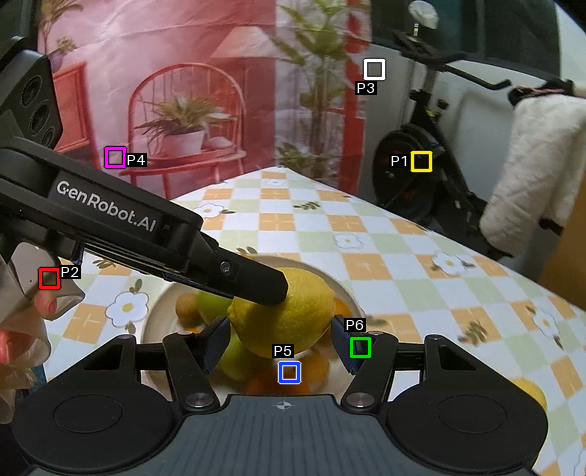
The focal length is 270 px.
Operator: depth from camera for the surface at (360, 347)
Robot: That's 9.7 centimetres.
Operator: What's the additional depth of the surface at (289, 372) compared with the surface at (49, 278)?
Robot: 9.1 centimetres.
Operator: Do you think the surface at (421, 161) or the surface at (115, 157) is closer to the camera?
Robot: I'd say the surface at (115, 157).
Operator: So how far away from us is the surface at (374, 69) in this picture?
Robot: Estimated at 116.0 centimetres.
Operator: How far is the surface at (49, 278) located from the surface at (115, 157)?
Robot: It comes to 90.2 centimetres.
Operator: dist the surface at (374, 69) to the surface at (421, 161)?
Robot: The distance is about 63.3 centimetres.
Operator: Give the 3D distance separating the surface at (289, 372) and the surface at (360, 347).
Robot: I get 10.3 centimetres.
